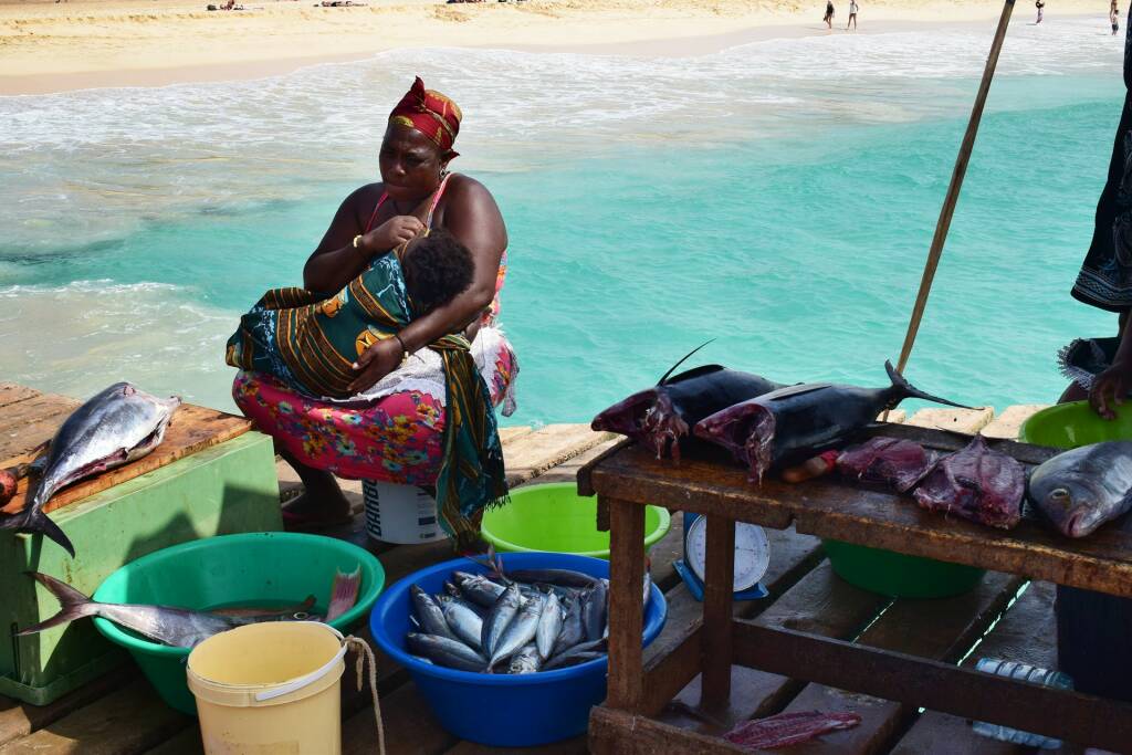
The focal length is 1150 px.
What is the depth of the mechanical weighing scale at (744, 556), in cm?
341.2
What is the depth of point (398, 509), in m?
3.775
